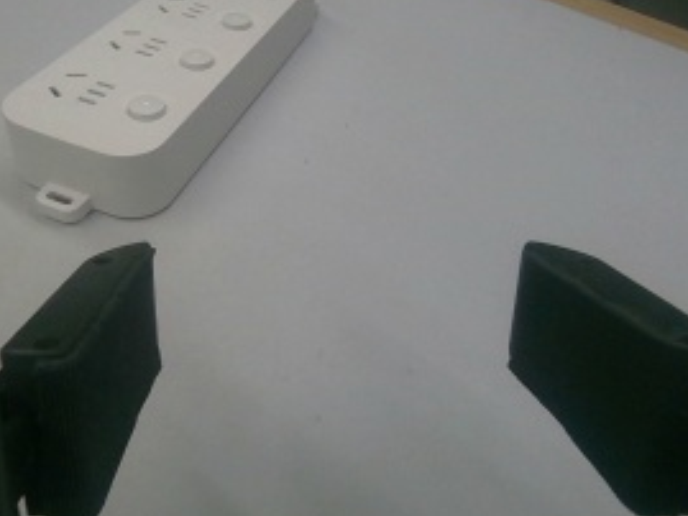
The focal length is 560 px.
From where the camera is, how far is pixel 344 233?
0.735 ft

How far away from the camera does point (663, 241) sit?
259mm

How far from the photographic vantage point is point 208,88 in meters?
0.220

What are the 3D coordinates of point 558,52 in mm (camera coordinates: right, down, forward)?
(136, -132, 371)

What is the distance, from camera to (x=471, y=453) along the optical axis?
6.79 inches

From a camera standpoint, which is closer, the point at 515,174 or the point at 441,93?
the point at 515,174

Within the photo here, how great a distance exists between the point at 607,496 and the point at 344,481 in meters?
0.077

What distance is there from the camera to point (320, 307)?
7.77 inches

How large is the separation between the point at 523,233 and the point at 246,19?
16.1cm

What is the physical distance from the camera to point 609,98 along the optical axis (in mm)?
340

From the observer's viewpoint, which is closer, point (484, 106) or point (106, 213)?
point (106, 213)

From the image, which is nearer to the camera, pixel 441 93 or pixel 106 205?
pixel 106 205

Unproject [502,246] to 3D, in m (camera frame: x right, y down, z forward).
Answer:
(0.064, -0.005, 0.237)

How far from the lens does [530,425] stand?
18.3 centimetres

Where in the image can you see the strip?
(164, 77)

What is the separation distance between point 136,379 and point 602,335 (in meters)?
0.069

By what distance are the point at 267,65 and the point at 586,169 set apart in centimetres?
16.5

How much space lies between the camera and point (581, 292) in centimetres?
8.6
